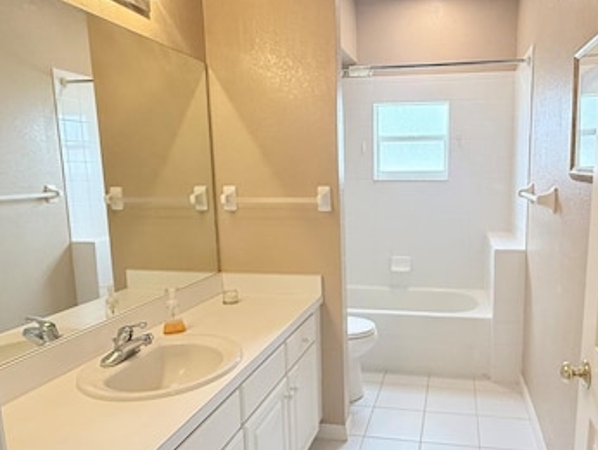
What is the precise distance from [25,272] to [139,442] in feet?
2.11

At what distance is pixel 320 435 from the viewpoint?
93.1 inches

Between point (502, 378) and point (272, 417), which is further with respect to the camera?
point (502, 378)

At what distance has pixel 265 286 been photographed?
2.31 m

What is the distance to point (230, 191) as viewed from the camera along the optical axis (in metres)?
2.30

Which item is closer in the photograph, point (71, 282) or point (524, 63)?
point (71, 282)

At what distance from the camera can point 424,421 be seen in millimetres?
2422

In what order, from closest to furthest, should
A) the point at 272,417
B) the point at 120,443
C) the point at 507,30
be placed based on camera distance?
the point at 120,443
the point at 272,417
the point at 507,30

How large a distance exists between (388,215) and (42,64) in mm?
2654

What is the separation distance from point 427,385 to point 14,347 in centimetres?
228

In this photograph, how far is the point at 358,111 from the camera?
12.0 ft

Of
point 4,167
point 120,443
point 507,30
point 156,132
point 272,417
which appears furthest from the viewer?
point 507,30

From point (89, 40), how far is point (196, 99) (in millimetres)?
600

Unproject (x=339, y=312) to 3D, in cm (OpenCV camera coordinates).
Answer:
(22, 43, 222)

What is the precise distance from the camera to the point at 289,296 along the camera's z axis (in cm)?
224

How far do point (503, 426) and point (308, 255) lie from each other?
4.72 ft

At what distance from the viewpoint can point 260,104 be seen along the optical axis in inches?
86.0

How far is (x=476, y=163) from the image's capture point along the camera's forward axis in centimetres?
337

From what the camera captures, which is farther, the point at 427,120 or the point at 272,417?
the point at 427,120

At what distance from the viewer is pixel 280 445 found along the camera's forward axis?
176 cm

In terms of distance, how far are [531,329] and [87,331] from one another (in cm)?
216

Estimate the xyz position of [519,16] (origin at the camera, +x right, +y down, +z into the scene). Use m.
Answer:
(1.57, -1.47, 2.98)

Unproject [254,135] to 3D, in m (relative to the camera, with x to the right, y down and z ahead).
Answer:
(-0.18, -0.41, 2.22)
